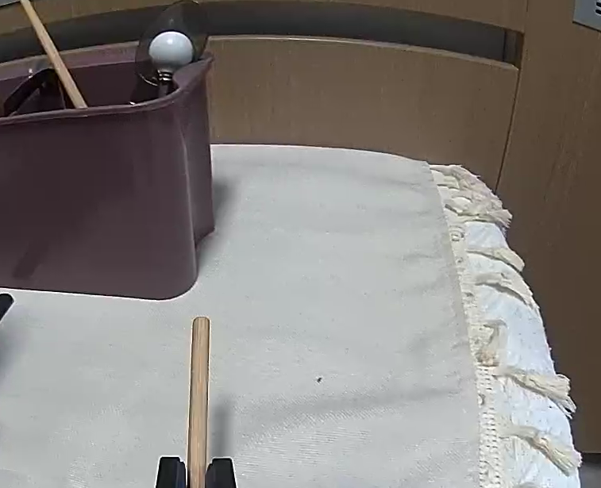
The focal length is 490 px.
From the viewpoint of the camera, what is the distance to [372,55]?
13.87 inches

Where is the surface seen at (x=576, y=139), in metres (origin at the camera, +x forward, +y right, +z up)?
(0.371, 0.242, 0.101)

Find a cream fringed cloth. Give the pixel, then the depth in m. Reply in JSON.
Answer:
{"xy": [356, 285], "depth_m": 0.254}

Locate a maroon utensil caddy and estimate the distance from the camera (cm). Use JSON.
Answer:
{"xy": [55, 205], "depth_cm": 20.8}

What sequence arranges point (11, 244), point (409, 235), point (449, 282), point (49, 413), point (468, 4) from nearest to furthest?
1. point (49, 413)
2. point (11, 244)
3. point (449, 282)
4. point (409, 235)
5. point (468, 4)

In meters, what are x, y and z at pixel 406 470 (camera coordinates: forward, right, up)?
(0.167, 0.043, -0.081)

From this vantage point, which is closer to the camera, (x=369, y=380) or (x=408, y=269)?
(x=369, y=380)

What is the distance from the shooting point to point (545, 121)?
36.7 centimetres

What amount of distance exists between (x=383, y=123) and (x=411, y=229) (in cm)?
12.0

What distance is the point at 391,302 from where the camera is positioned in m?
0.242

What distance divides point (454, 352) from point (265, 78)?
25.0 centimetres

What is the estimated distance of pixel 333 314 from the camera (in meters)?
0.236

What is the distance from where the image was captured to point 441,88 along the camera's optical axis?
0.362 m

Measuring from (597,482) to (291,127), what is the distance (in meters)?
0.790

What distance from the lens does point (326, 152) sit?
38.6cm

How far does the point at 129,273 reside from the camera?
23.2 cm

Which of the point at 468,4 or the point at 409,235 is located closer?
the point at 409,235

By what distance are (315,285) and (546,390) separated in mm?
127

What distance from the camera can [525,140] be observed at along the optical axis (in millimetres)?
379
